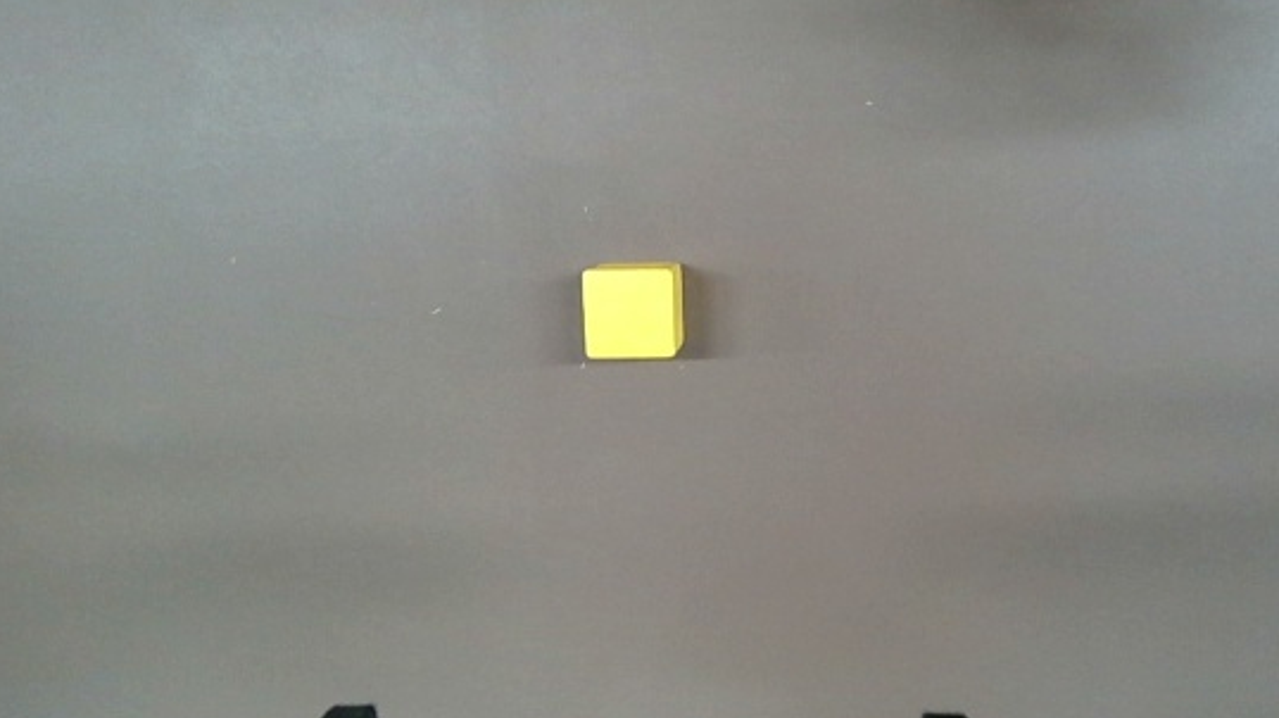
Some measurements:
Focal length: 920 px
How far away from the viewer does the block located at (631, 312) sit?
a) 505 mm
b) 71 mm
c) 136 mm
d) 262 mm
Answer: a)
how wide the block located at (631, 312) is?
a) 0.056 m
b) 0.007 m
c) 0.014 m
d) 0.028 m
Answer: a)
